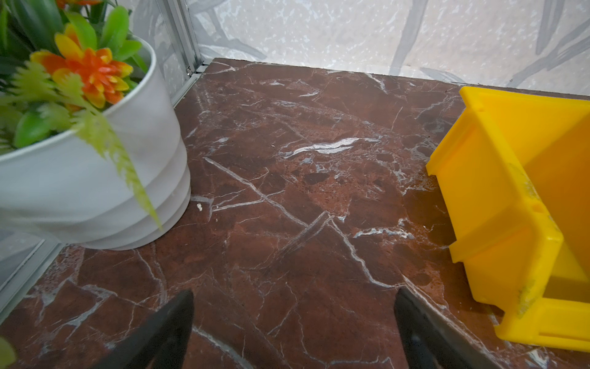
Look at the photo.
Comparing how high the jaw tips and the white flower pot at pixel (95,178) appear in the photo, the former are lower.
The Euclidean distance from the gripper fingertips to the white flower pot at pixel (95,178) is 4 in.
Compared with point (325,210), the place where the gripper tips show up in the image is lower.
